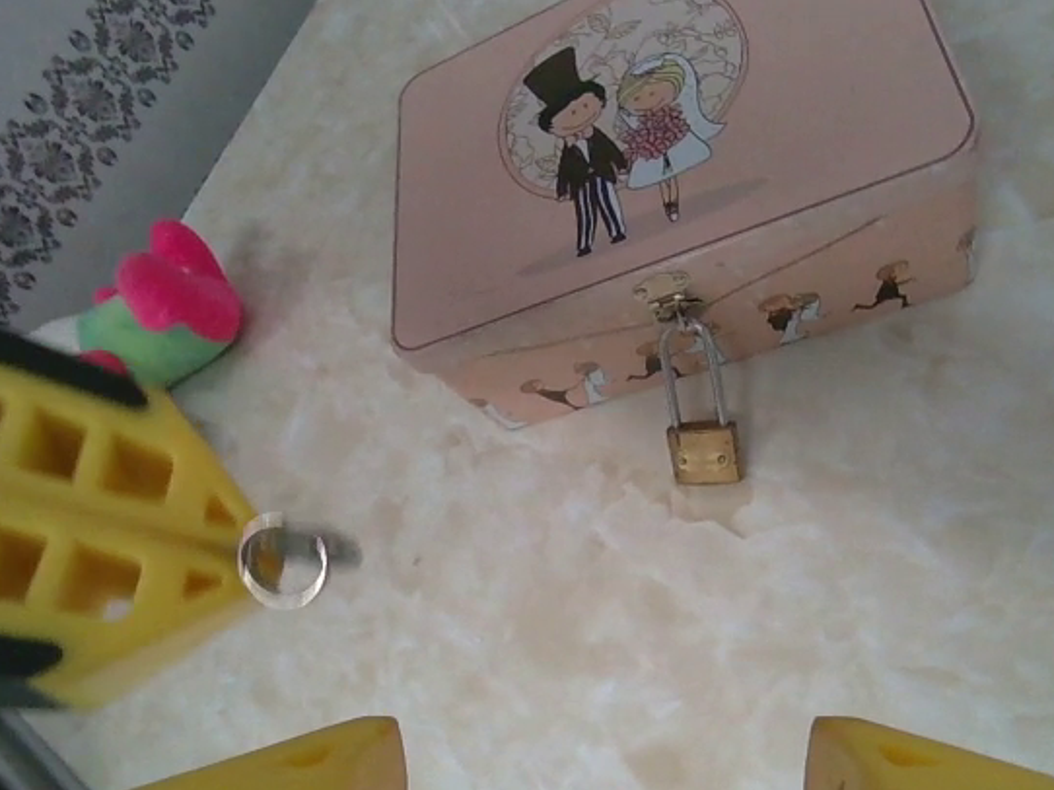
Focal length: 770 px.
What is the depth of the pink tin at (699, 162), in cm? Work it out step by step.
Real size: about 24.1 cm
Edges: (393, 259), (961, 81)
Apparent size = sqrt((961 - 393)^2 + (259 - 81)^2) = 595 px
Distance = focal length * real size / apparent size = 770 * 24.1 / 595 = 31.2 cm
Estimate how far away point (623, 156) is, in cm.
31.8
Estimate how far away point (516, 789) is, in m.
0.327
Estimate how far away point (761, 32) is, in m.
0.311
